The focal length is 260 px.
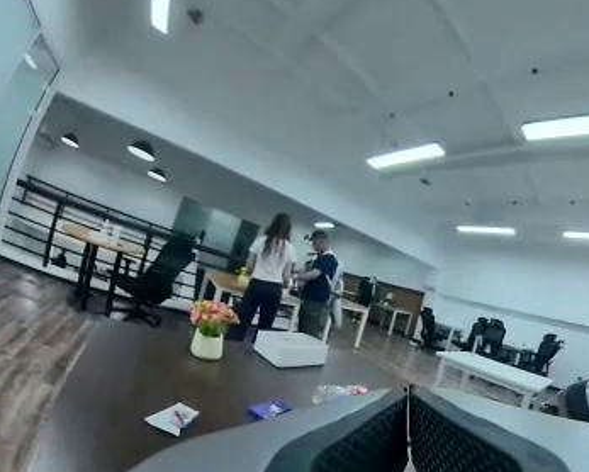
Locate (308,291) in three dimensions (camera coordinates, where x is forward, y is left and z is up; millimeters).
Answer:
(3275, -150, -689)

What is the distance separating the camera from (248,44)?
3.427 m

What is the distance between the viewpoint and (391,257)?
7.185m

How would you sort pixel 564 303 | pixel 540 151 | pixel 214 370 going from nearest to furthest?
pixel 214 370
pixel 540 151
pixel 564 303

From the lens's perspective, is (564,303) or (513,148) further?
(564,303)

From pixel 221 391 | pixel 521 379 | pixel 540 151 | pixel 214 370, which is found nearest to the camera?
pixel 221 391

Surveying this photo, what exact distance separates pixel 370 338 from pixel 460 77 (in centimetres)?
533.9

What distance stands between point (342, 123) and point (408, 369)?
14.114ft

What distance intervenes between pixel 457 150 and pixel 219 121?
146.04 inches

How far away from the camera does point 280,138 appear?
441.8 cm

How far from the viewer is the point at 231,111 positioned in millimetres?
4073

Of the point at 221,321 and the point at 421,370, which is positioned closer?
the point at 221,321

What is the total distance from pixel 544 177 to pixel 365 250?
18.627 ft

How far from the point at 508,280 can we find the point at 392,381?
537.3cm

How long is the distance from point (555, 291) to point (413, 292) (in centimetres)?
362.3

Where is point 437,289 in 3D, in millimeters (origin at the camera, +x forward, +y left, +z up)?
(5896, -3630, -1405)

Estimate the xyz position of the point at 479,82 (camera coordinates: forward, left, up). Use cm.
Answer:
(225.2, -193.9, 190.4)

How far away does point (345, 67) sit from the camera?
3.211 meters

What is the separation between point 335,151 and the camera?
15.751 ft

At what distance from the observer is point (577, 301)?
111.17 inches

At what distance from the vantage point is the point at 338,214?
494.4 centimetres

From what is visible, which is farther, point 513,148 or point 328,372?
point 513,148

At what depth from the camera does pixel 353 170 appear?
16.460 feet
